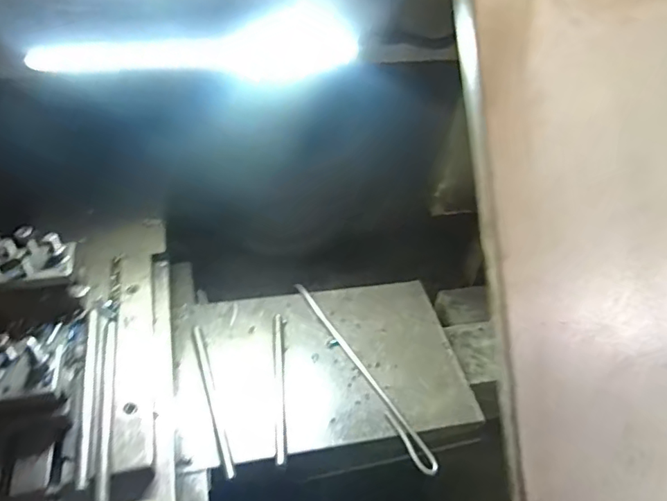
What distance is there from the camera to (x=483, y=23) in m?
0.326

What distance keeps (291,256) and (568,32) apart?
98.5cm

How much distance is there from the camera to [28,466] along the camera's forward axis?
59.4cm

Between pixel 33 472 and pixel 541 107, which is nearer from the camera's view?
pixel 541 107

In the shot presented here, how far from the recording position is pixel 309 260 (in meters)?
1.299

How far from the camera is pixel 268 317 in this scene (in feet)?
2.884

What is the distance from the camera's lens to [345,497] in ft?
2.610

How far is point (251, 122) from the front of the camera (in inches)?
43.90

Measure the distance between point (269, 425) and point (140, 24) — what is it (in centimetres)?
54.3

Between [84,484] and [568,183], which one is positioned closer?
[568,183]

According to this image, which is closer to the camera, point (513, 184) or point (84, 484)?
point (513, 184)

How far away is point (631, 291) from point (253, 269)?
3.183ft

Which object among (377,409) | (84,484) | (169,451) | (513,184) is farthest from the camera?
(377,409)

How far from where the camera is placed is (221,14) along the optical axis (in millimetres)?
732

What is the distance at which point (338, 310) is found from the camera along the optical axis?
90.6 centimetres

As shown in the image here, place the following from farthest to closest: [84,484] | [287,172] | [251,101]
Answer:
[287,172] → [251,101] → [84,484]

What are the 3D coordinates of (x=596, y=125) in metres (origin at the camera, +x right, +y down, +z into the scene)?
(0.165, -0.078, 0.340)

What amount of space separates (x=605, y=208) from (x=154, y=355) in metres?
0.584

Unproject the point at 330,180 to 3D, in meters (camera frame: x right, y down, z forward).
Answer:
(-0.006, -0.158, 1.252)

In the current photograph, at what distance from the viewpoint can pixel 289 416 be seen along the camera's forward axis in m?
0.741

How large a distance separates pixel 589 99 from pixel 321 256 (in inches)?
39.10

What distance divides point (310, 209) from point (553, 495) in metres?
0.983

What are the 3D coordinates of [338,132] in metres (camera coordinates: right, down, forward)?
(0.012, -0.260, 1.218)
